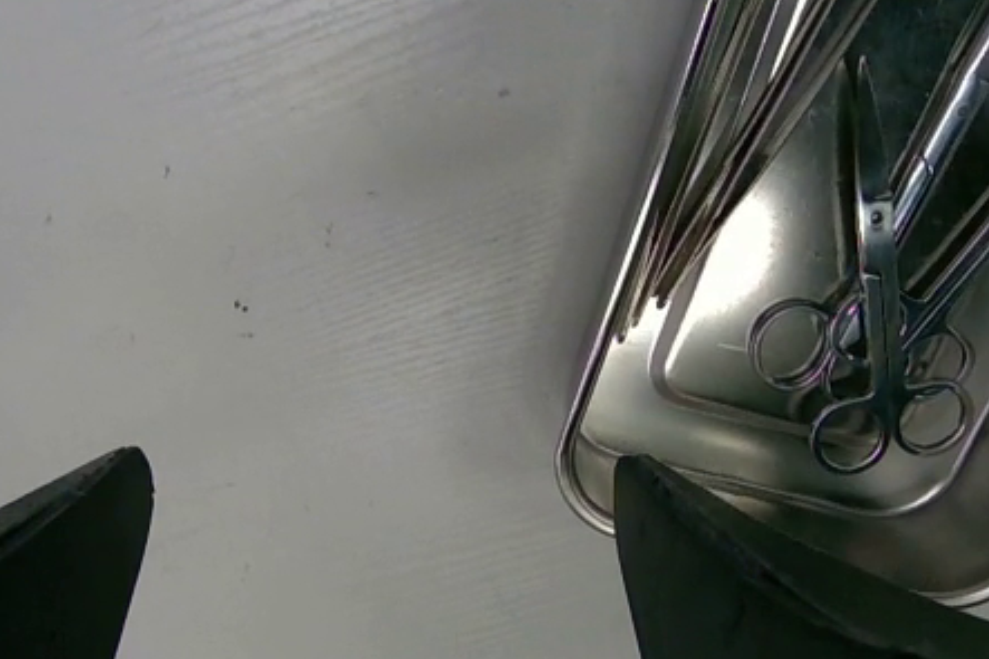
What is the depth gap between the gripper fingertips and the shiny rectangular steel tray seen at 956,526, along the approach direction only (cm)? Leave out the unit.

7.0

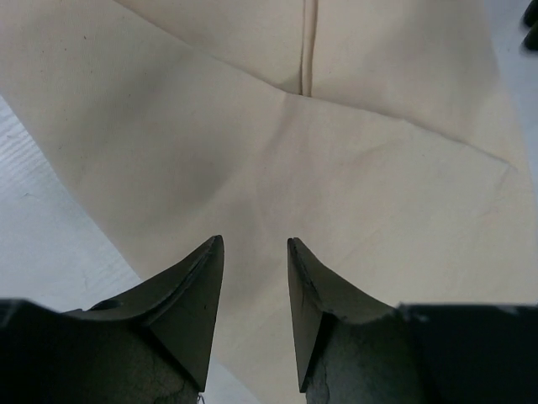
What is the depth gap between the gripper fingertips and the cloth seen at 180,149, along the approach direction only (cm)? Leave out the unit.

6.8

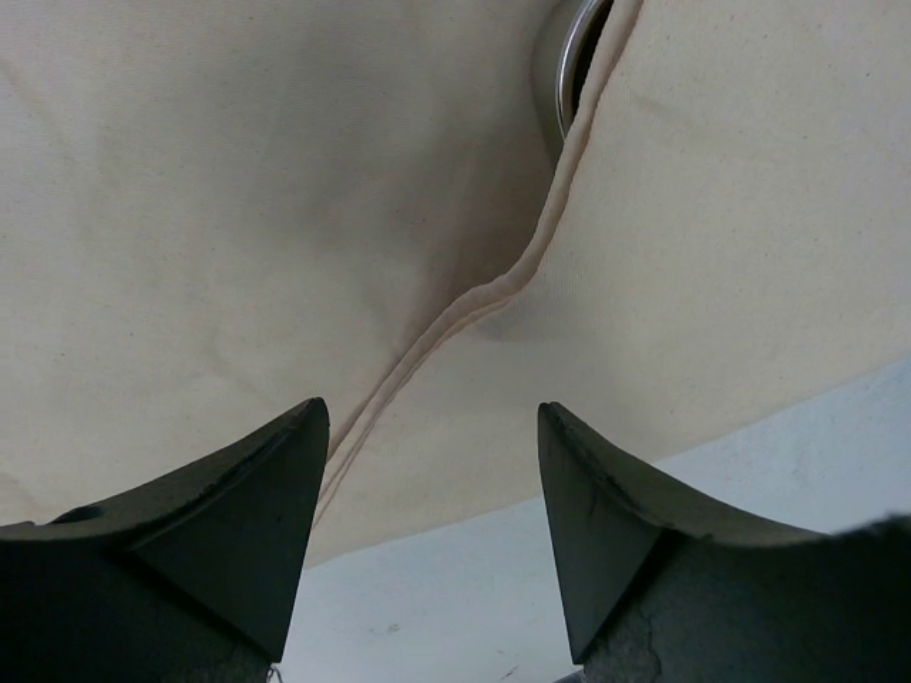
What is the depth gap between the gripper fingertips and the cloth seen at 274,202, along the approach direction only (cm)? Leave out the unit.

6.8

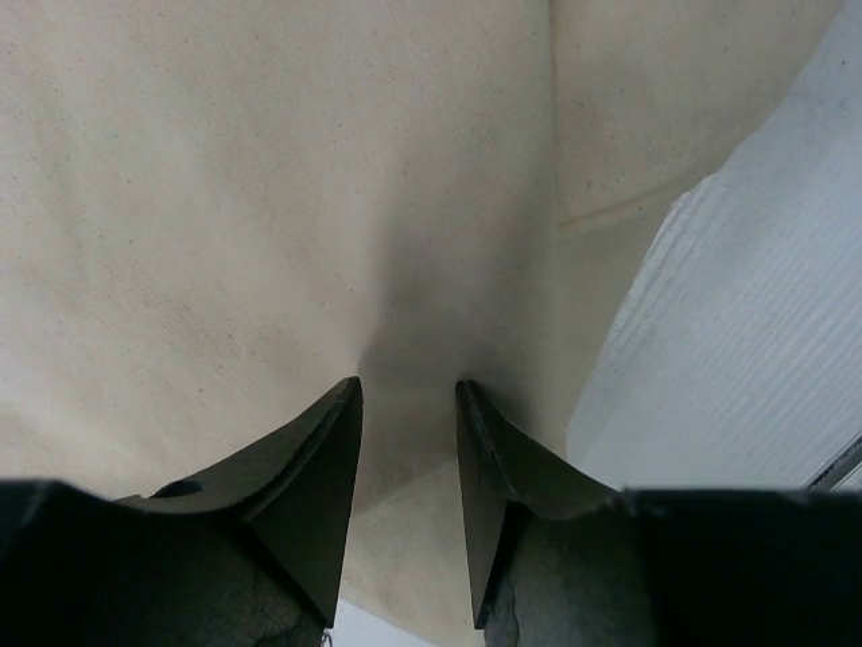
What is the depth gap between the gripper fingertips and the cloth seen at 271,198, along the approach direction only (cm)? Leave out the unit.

3.3

